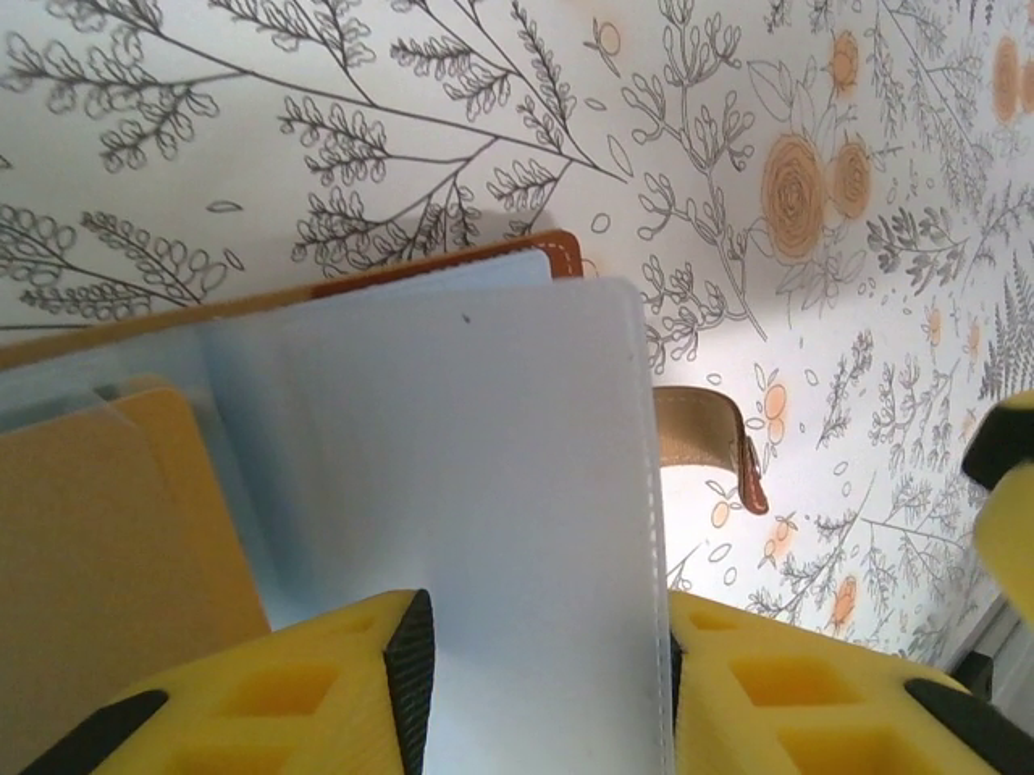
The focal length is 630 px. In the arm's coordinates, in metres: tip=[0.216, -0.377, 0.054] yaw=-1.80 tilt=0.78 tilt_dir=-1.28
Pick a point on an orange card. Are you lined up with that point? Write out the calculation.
Orange card: at (113, 549)
Where the gripper would land if lowered straight down: (534, 618)
Offset right in the picture ≈ -0.050 m
Offset up in the picture ≈ 0.017 m
Picture right, in the arm's axes = (cos(yaw), sin(yaw)) = (cos(-1.80), sin(-1.80)) = (-0.227, -0.974)
Picture up, in the arm's axes = (-sin(yaw), cos(yaw)) = (0.974, -0.227)
Move = offset right × picture right + offset up × picture up = -0.050 × (-0.227, -0.974) + 0.017 × (0.974, -0.227) = (0.028, 0.045) m
Target = tip + move = (0.216, -0.377) + (0.028, 0.045) = (0.244, -0.332) m
Length of the move = √(0.028² + 0.045²) = 0.053 m
Lined up (within 0.02 m)? 0.053 ≥ 0.02, so no
